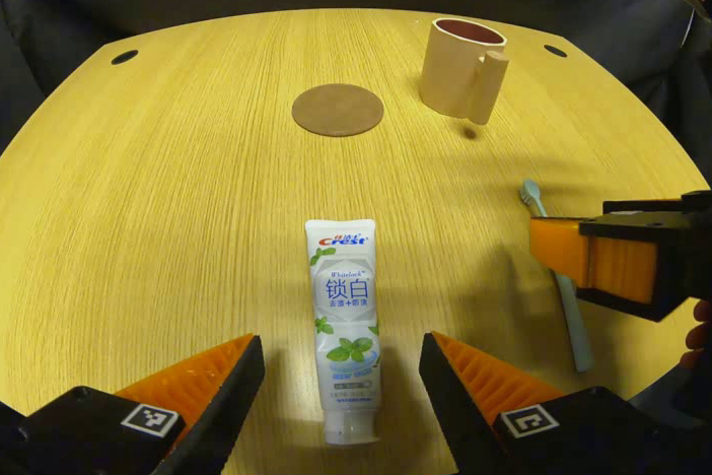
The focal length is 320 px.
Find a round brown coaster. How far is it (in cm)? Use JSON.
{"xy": [336, 108], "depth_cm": 29.2}
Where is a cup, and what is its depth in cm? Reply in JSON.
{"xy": [461, 72], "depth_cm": 25.8}
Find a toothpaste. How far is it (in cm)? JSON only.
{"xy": [340, 240], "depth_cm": 17.4}
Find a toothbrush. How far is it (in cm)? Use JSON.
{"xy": [529, 194], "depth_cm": 23.3}
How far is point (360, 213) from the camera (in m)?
0.225
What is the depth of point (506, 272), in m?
0.202
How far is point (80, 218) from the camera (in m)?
0.199
